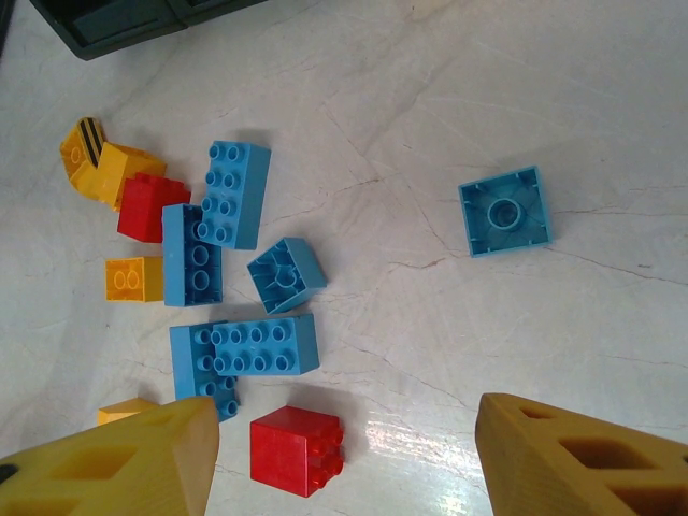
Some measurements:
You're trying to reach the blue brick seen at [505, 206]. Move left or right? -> right
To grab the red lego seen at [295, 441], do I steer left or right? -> left
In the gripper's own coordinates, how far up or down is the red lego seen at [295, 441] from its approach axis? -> down: 4.1 inches
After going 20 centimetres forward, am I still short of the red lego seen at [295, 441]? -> no
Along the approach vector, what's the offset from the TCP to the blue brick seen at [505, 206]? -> 3.9 inches
